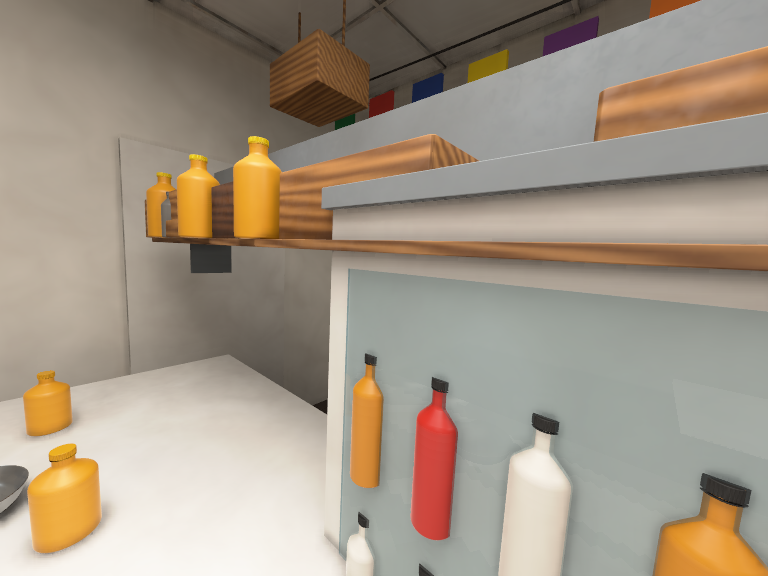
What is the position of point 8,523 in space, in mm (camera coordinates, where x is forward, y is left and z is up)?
(839, 1036, -650)

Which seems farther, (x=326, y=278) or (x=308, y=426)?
(x=326, y=278)

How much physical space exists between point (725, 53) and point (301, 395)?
3.59 metres

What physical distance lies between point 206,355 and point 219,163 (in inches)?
62.04

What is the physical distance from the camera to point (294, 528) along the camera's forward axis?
2.837 feet

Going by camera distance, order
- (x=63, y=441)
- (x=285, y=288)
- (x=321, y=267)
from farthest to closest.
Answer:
(x=321, y=267)
(x=285, y=288)
(x=63, y=441)

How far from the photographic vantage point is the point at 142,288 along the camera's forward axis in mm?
2166

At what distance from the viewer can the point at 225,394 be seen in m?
1.62

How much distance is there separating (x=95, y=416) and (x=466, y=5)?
3115mm

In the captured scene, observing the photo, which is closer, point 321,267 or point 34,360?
point 34,360

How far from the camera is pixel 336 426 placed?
2.570 ft

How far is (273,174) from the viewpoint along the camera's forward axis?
96.1 centimetres

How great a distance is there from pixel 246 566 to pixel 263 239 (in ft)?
2.81

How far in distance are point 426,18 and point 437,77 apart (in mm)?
460

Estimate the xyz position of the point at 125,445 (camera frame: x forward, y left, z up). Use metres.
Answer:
(1.181, 1.004, -0.612)

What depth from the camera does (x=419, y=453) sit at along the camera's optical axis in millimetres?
569

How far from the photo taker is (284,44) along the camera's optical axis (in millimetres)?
2466

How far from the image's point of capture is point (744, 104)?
0.32 metres

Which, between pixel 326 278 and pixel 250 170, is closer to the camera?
pixel 250 170

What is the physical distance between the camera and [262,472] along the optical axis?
1074 mm

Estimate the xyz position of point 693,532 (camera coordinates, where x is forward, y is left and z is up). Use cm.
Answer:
(34.2, -34.8, -27.5)

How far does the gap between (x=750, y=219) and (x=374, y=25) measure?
2.68 m

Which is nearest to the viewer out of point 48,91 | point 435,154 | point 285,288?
point 435,154
